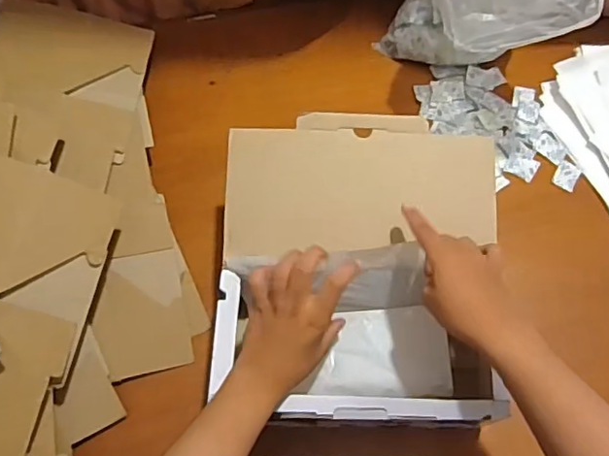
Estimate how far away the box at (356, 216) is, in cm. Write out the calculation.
Endpoints: (358, 114), (358, 423)
Actual size ~ 31.8 cm
Apparent size = 423 - 114 = 309 px
Focal length ~ 550 px
Distance from the camera = focal length * actual size / apparent size = 550 * 31.8 / 309 = 56.6 cm
